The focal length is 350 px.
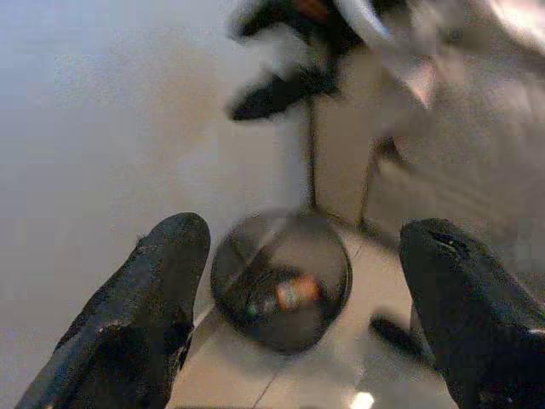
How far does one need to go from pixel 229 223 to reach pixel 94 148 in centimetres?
35.6

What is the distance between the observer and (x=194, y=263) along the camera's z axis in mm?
91

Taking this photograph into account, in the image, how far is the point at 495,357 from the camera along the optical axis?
0.06m

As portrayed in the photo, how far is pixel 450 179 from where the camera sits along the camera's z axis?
61.5 centimetres

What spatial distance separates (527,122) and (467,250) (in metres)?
0.52

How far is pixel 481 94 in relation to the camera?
0.49m

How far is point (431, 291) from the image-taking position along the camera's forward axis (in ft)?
0.27

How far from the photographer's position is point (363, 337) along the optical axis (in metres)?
0.80

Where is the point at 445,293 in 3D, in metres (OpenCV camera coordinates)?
(0.036, 0.019, 0.075)

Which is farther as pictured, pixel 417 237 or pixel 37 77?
pixel 37 77

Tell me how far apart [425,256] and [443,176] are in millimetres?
599

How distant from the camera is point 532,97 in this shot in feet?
1.50

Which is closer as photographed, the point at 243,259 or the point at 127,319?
the point at 127,319

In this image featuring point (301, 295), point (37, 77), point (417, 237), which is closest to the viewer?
point (417, 237)

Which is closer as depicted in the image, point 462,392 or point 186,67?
point 462,392

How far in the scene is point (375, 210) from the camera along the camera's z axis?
842 millimetres

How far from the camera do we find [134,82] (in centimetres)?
37.4

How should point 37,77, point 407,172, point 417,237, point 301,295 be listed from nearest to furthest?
1. point 417,237
2. point 37,77
3. point 407,172
4. point 301,295

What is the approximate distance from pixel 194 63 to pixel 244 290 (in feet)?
1.78

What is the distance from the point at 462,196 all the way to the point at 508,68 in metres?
0.24

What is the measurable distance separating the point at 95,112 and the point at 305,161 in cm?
53.6

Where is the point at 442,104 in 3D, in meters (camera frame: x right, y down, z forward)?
(0.250, -0.155, 0.525)

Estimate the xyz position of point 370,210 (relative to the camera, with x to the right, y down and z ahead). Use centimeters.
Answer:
(23.0, 1.0, 85.4)
